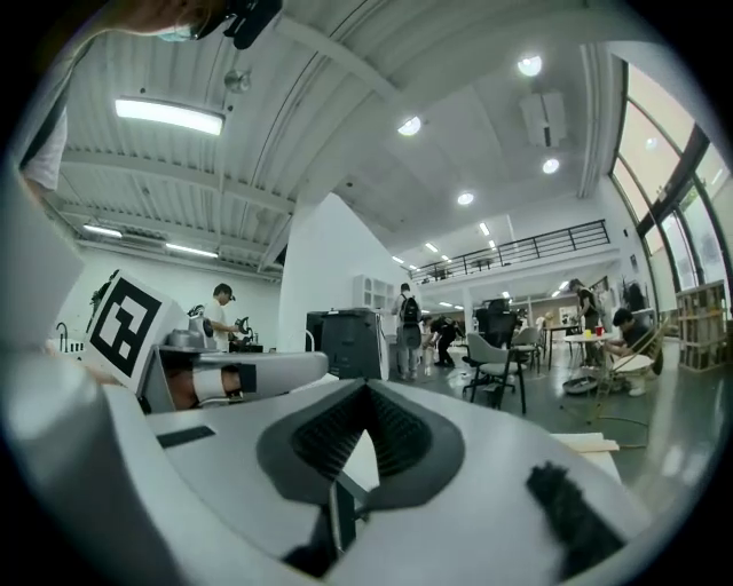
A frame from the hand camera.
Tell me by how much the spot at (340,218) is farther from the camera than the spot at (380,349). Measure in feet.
About 4.8 feet further away.
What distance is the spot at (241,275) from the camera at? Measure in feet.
It's roughly 12.8 feet from the lens.
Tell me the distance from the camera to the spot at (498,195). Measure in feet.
I'd estimate 15.3 feet.
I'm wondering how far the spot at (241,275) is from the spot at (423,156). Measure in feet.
Close to 20.2 feet.
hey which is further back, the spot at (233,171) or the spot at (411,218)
The more distant is the spot at (411,218).
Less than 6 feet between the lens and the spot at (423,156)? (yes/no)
No
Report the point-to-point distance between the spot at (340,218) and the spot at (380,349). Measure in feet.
About 8.7 feet apart.
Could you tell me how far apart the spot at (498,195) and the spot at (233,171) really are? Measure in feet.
Around 23.5 feet.
